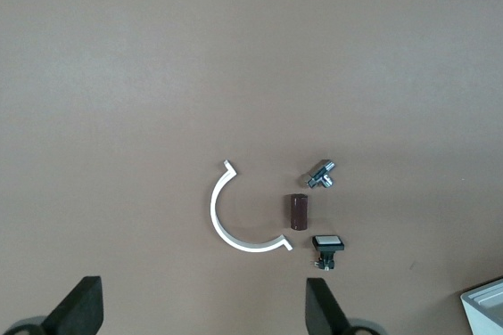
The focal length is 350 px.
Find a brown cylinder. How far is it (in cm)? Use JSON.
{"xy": [299, 200], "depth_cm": 60.8}
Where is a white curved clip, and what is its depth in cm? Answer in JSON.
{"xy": [281, 241], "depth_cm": 62.5}
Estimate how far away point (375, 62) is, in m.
0.59
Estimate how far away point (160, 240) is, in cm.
64.5
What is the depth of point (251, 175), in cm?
62.6
